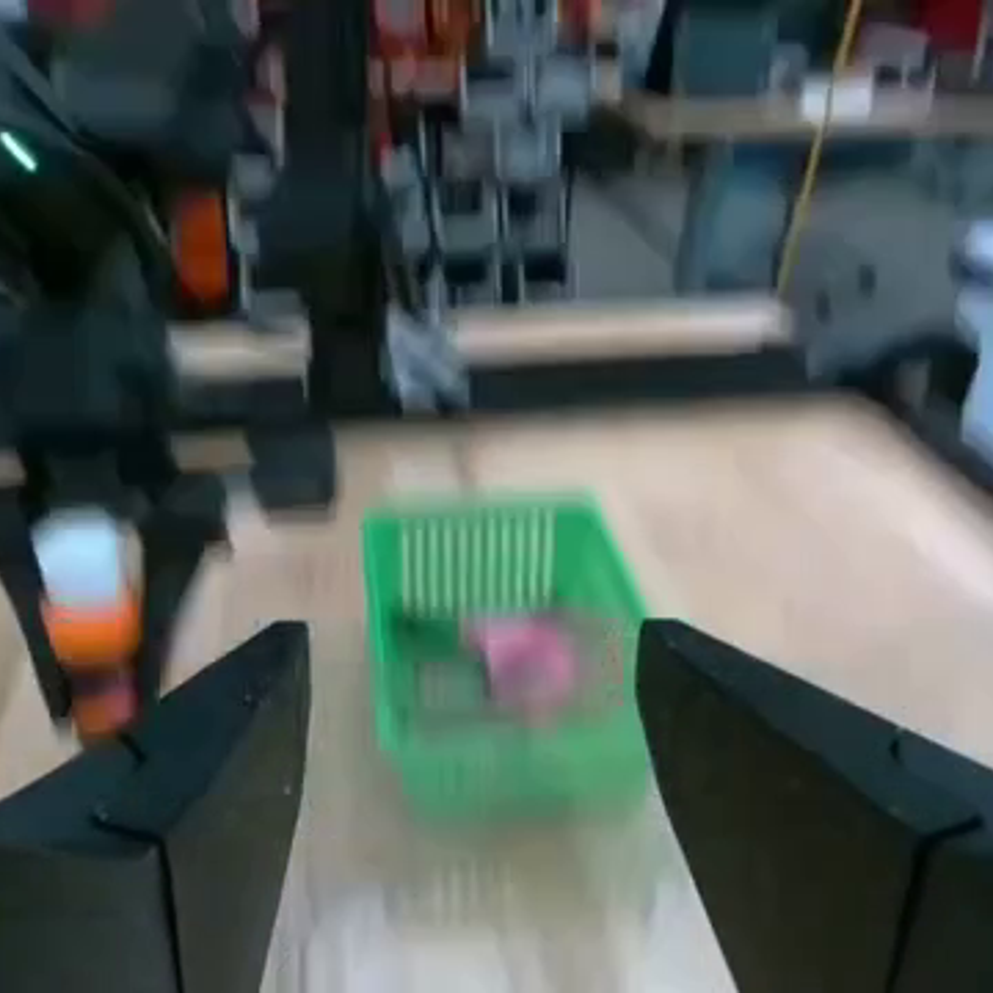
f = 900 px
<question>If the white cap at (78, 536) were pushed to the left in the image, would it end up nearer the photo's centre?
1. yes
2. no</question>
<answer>2</answer>
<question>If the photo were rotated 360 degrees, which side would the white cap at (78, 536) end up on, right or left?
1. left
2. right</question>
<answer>1</answer>
